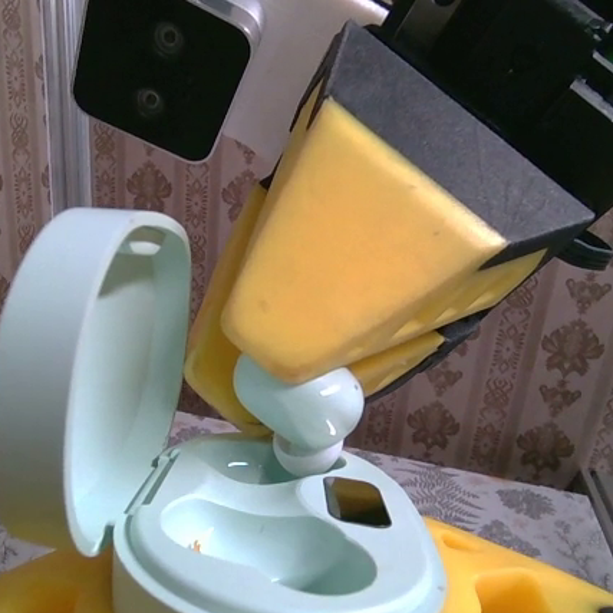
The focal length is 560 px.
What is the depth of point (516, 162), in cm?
9.9
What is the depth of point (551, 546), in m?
0.56
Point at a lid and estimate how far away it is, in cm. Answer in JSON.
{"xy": [53, 452], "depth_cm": 6.4}
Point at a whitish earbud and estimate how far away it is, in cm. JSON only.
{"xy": [312, 415], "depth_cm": 8.5}
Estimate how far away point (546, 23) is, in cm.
10.9
